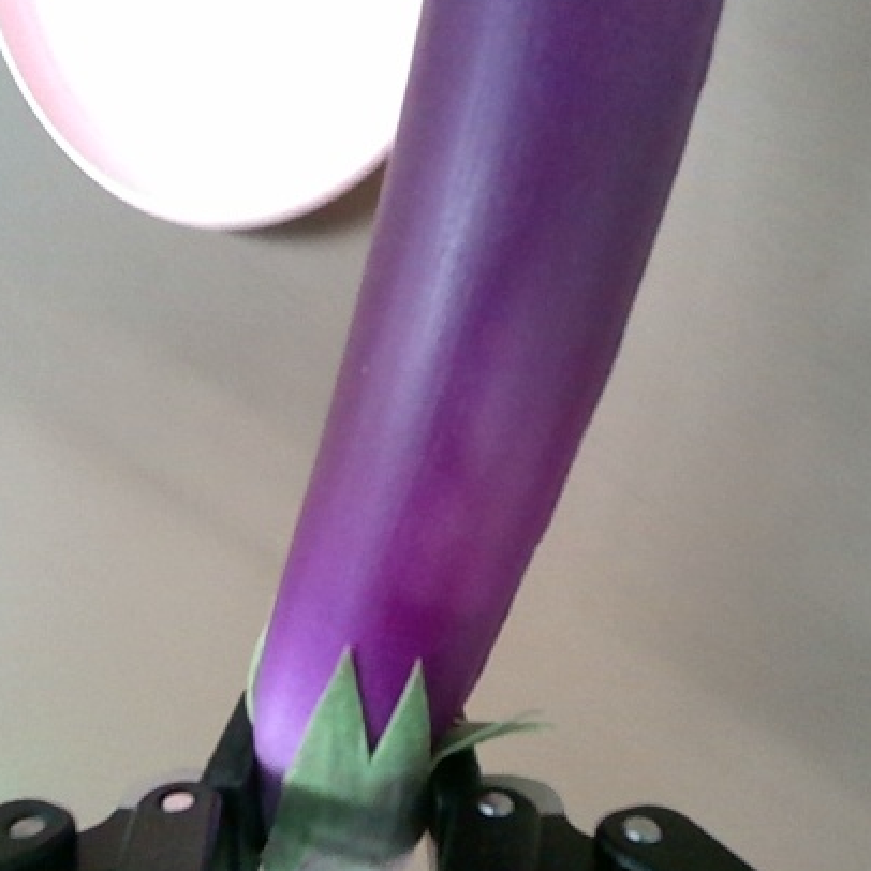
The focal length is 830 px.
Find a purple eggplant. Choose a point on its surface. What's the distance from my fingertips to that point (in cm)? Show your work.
Where the fingertips would meet: pixel (351, 772), depth ≈ 16.4 cm
Purple eggplant: pixel (561, 46), depth ≈ 9.6 cm
Forward = object depth − fingertip depth = 9.6 − 16.4 = -6.8 cm
Right of the fingertips ≈ 2.9 cm
Down from the fingertips ≈ -11.0 cm
Distance = √(forward² + right² + down²) = √((-6.8)² + 2.9² + (-11.0)²) = 13.3 cm
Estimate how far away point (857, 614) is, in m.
0.262
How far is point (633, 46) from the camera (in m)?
0.096
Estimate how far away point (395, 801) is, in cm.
12.9
